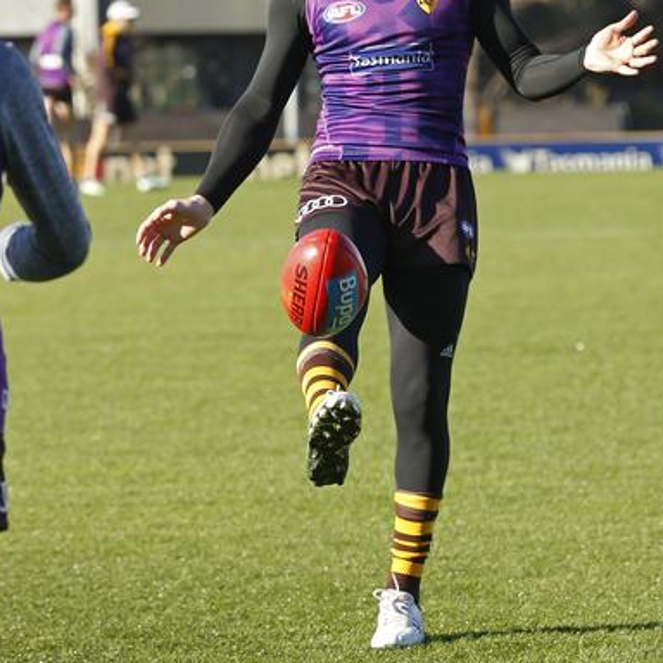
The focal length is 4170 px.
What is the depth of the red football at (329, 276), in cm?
1200.8
